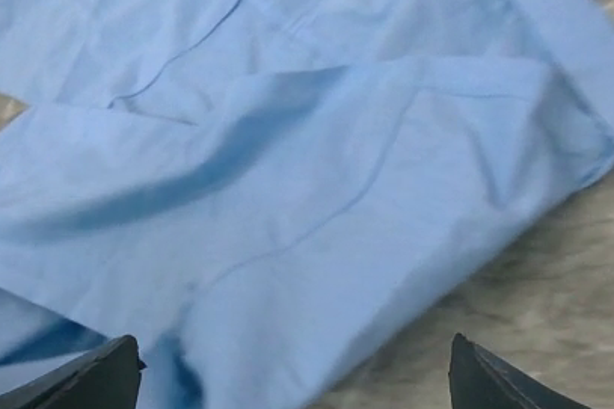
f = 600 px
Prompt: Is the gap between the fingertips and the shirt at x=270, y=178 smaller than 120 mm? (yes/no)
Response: no

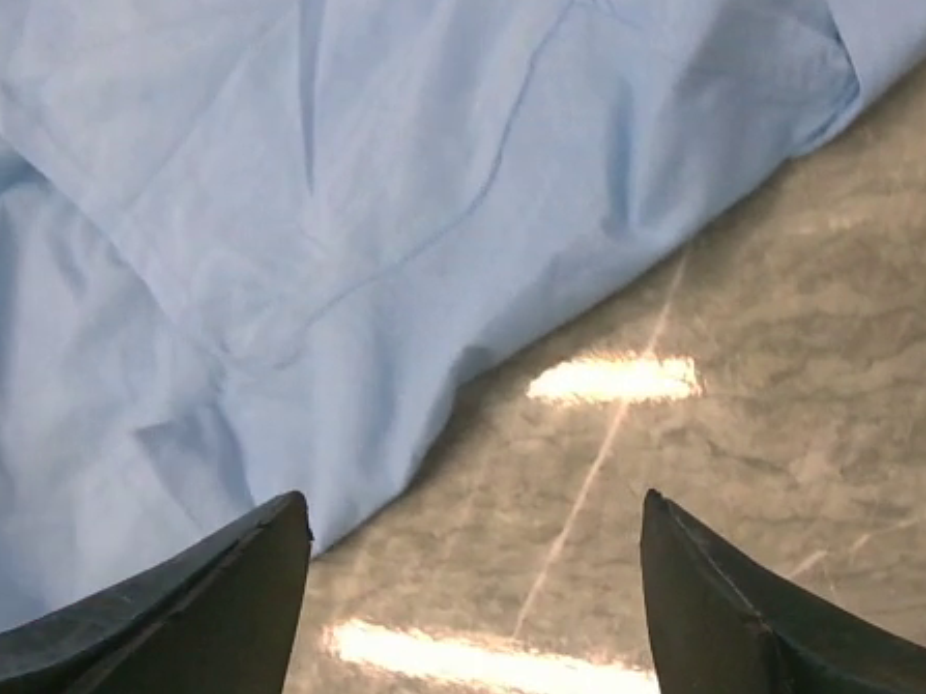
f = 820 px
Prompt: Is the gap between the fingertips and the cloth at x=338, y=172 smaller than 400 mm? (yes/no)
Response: yes

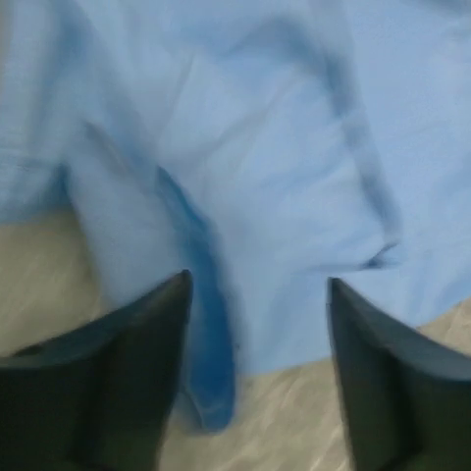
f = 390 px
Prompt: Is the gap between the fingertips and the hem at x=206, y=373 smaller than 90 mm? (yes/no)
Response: no

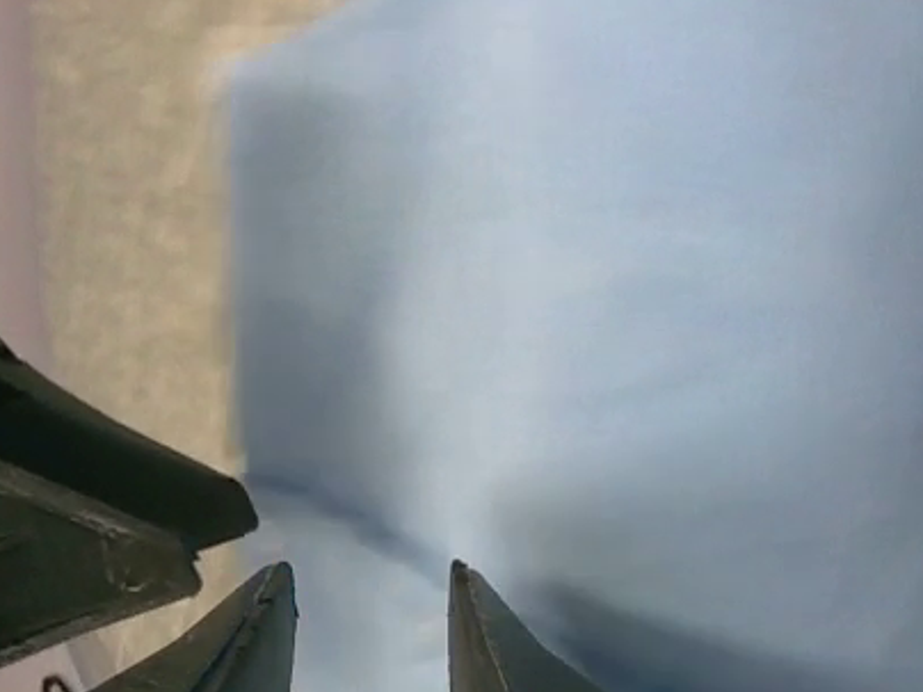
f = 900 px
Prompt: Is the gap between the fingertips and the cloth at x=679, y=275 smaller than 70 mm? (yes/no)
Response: no

